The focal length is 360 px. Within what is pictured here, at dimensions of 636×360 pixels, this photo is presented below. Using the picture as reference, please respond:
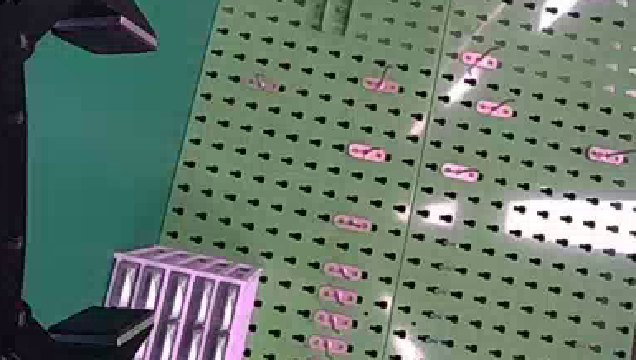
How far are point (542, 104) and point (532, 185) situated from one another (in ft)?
0.581

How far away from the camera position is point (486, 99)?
75.4 centimetres

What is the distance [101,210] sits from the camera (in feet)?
1.739

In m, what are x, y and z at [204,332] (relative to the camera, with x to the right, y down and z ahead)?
(-0.181, 0.243, 0.568)

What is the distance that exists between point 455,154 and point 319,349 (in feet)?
1.602

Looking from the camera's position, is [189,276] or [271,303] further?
[271,303]

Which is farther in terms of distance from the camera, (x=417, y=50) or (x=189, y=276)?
(x=417, y=50)

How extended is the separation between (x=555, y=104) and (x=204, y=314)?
810mm

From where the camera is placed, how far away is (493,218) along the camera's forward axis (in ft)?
2.407

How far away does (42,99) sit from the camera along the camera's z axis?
38.2 centimetres

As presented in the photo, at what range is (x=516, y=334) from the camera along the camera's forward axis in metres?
0.714

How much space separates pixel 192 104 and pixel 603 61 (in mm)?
895

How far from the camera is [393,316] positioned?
0.720 meters

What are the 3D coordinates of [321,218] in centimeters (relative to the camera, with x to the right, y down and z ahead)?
(0.7, 8.2, 75.4)

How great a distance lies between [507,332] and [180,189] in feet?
2.425

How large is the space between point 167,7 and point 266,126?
0.278 metres

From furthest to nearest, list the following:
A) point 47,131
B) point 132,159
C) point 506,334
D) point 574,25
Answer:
point 574,25 → point 506,334 → point 132,159 → point 47,131

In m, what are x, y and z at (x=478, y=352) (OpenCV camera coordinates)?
(0.325, 0.350, 0.712)

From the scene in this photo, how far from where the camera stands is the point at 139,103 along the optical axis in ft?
1.854

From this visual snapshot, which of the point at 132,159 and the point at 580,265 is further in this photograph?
the point at 580,265

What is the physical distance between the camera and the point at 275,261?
73.2cm

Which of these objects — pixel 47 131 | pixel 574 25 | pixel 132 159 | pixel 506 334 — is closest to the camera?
pixel 47 131

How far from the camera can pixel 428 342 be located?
0.716 m
